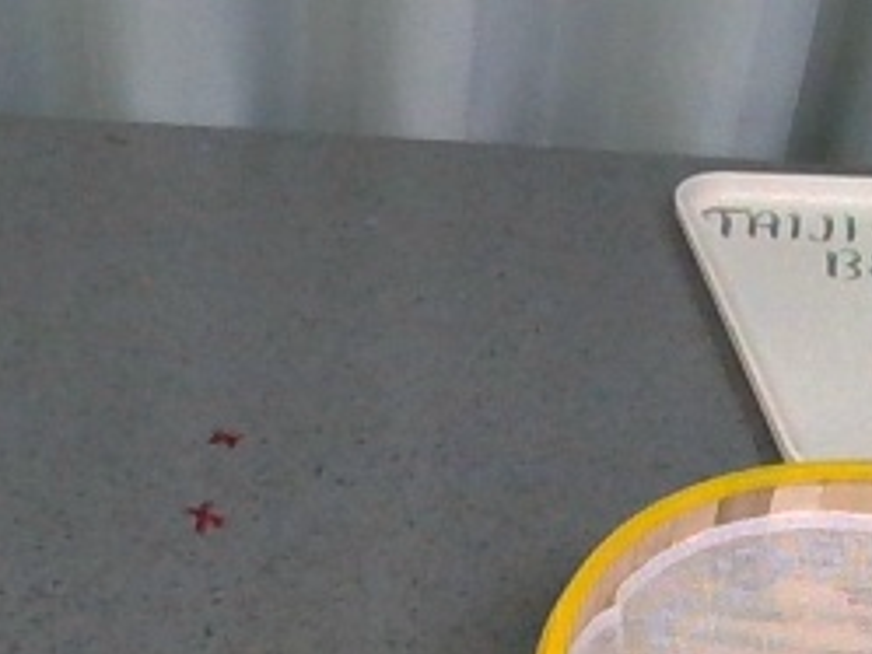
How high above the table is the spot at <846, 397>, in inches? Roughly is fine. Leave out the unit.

0

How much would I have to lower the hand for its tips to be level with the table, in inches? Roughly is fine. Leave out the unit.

9

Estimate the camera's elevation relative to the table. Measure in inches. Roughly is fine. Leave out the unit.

12

